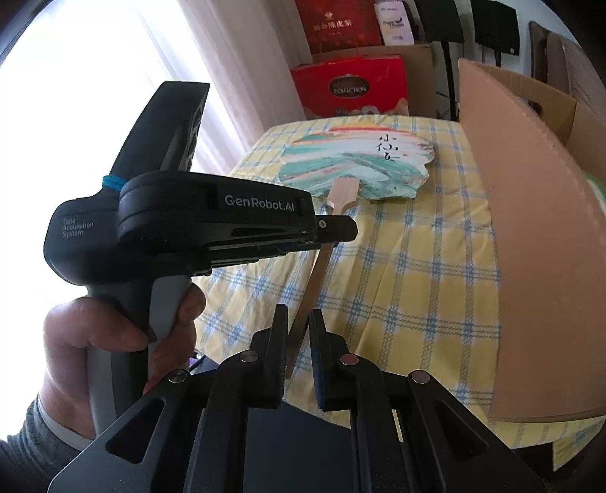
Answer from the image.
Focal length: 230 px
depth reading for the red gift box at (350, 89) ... 52.4 centimeters
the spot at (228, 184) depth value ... 7.2 centimeters
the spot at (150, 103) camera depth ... 8.6 centimeters
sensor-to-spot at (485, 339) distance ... 11.1 centimeters
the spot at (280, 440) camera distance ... 12.1 centimeters
